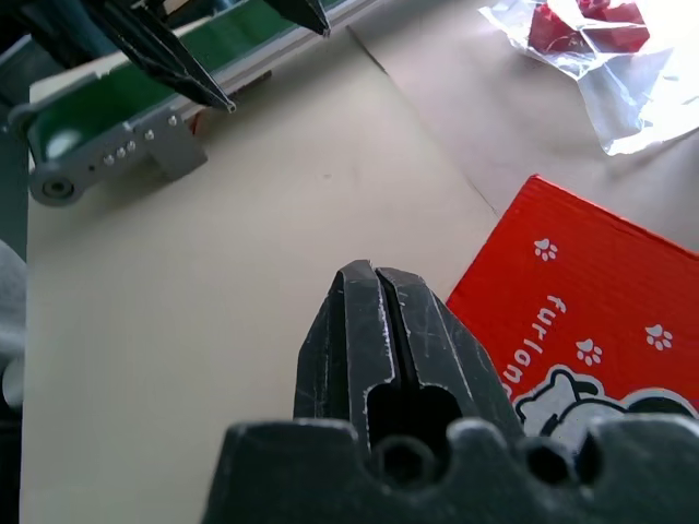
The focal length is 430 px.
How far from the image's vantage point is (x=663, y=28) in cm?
32.8

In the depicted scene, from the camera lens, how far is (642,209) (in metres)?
0.283

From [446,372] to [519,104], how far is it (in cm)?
35.1

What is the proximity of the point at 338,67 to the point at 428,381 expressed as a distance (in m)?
0.428

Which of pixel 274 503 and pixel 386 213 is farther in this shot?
pixel 386 213

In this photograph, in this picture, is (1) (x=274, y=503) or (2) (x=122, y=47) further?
(2) (x=122, y=47)

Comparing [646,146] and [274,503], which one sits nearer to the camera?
[274,503]

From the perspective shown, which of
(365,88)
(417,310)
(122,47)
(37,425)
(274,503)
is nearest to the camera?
(274,503)

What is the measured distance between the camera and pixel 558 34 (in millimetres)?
353

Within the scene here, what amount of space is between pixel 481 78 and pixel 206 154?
258 millimetres

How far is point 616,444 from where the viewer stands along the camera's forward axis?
0.160 ft

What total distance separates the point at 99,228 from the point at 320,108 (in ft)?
0.744

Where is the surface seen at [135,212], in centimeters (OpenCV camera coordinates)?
(-18.5, -4.3, 37.9)

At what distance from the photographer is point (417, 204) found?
0.327m

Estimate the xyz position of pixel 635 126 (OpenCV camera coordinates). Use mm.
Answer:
(209, -98, 310)

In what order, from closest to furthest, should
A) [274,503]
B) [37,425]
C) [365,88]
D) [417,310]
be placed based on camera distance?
[274,503]
[417,310]
[37,425]
[365,88]

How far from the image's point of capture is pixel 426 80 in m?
0.399

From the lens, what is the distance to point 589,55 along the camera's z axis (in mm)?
334

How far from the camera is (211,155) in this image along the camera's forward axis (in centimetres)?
39.9

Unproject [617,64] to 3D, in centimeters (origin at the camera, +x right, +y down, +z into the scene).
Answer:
(20.6, -14.9, 32.5)

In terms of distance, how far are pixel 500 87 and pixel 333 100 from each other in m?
0.150

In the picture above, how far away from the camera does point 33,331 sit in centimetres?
33.7

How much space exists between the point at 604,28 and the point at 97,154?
408mm
